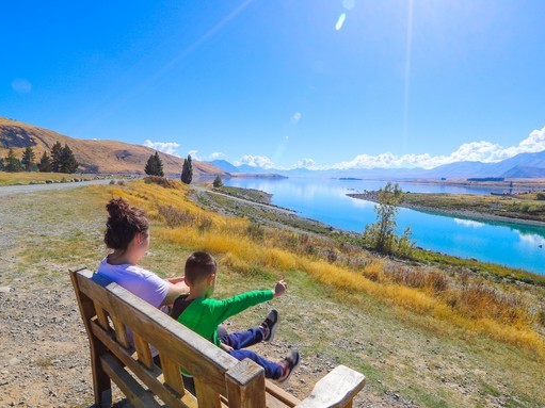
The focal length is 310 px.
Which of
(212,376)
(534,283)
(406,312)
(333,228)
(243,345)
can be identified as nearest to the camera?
(212,376)

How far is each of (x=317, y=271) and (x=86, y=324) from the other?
6.81 m

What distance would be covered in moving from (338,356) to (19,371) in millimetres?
4093

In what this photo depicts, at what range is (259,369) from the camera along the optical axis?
1209 millimetres

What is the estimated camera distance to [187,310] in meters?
2.27

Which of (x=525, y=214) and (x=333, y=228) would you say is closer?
(x=333, y=228)

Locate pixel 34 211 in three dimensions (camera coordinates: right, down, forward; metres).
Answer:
(-10.14, 0.33, 12.61)

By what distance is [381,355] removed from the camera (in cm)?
503

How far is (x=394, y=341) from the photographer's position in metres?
5.61

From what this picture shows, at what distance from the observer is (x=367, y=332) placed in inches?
226

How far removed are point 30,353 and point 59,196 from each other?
17.7 m

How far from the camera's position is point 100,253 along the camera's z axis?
306 inches

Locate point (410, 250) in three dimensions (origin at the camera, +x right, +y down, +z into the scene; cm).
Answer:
(1204, 417, 2864)

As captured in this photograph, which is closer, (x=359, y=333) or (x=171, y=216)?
(x=359, y=333)

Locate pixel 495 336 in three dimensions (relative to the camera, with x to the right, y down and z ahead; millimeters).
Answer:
(4606, 2757, 6869)

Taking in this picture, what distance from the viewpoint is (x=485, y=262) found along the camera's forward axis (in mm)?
32977

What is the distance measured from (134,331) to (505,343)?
7.55 meters

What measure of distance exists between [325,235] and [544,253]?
31.9 meters

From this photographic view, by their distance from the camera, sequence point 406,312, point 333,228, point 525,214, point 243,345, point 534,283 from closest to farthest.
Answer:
point 243,345 → point 406,312 → point 534,283 → point 333,228 → point 525,214

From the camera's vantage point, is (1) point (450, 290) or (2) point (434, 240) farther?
(2) point (434, 240)

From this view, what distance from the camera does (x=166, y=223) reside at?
515 inches

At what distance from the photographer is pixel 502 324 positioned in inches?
313

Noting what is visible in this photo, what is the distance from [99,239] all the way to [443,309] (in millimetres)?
9361
